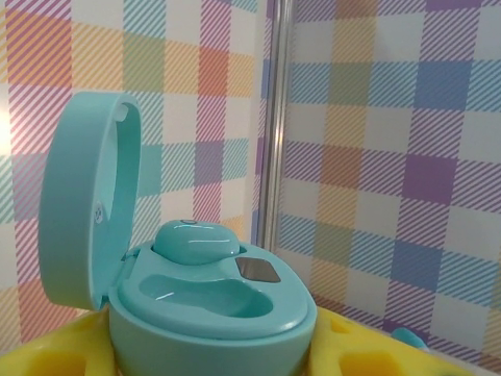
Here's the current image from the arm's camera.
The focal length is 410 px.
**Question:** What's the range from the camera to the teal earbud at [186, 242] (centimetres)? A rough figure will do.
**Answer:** around 9 centimetres

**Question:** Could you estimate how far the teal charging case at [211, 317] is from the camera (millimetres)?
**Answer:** around 65 millimetres

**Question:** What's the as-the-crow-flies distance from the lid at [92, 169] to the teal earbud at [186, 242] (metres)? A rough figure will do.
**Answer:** around 0.04 metres

